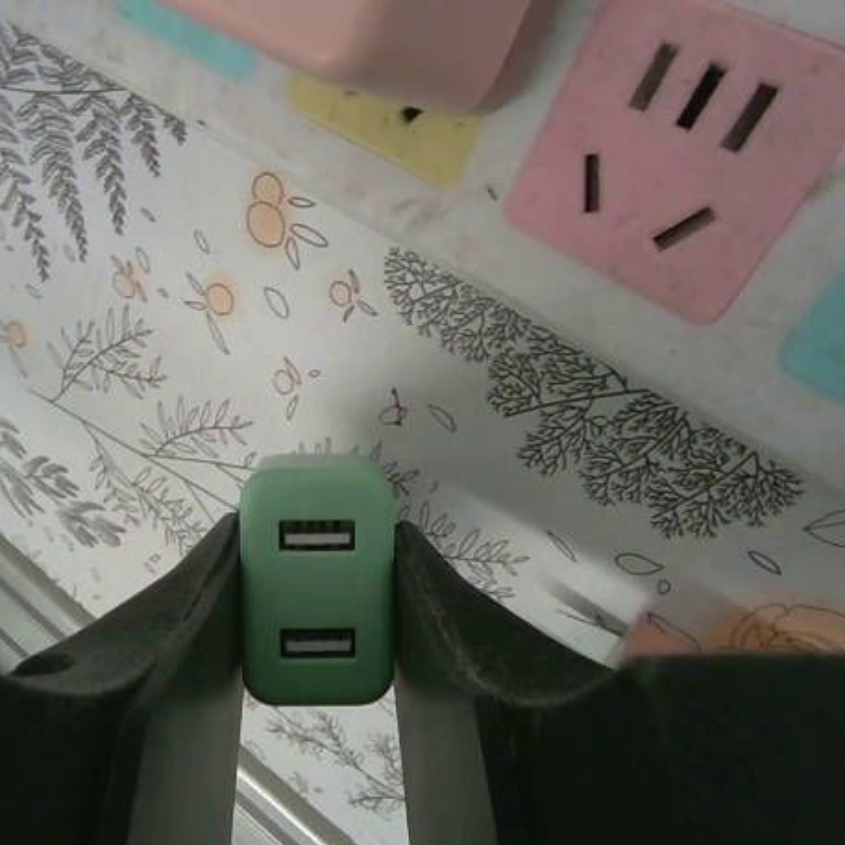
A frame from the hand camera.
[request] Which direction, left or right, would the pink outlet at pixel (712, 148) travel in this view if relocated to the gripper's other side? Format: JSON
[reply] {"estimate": "left"}
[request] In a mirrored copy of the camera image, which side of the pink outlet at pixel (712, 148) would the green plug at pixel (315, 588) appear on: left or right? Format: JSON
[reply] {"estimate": "right"}
